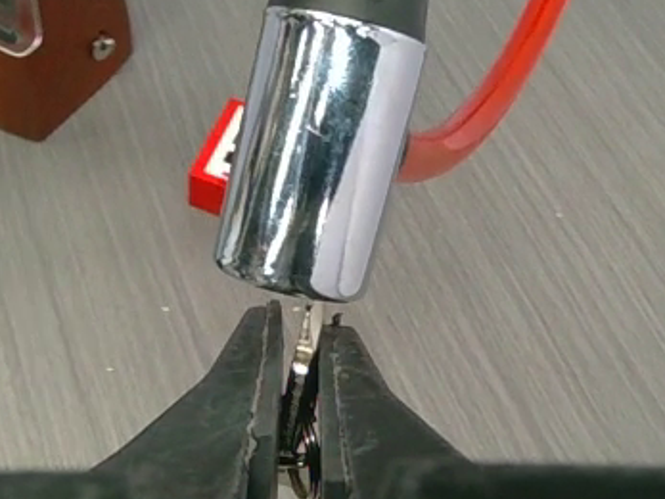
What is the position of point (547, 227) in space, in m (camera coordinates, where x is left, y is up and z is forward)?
(-0.137, 0.014, 0.533)

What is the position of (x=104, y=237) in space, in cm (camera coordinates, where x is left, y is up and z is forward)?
(13.2, 0.7, 47.8)

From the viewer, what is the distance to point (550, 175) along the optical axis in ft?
1.822

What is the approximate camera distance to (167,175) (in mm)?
507

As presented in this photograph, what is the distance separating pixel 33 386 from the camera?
42.7cm

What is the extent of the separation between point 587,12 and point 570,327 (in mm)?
284

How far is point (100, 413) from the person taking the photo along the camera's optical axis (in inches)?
16.71

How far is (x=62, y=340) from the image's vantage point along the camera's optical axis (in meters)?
0.441

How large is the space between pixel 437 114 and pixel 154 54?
19.6 centimetres

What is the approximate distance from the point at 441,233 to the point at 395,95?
15.99 inches

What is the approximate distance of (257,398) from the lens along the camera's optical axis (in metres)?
0.103

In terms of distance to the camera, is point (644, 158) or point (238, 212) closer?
point (238, 212)

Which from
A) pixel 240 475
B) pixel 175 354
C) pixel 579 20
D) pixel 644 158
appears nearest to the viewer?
pixel 240 475

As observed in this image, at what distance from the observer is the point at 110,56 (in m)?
0.527

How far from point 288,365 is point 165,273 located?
0.363 meters

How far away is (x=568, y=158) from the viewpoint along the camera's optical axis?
0.566 meters

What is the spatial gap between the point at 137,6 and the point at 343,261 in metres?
0.510

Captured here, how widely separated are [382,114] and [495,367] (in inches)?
14.95

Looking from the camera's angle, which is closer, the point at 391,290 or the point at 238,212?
the point at 238,212

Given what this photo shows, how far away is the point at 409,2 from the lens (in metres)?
0.116

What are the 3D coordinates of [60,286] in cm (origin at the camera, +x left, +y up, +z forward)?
(15.2, -2.1, 45.8)

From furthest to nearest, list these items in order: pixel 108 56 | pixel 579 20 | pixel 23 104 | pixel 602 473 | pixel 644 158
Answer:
pixel 579 20, pixel 644 158, pixel 108 56, pixel 23 104, pixel 602 473

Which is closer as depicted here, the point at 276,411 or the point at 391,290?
the point at 276,411
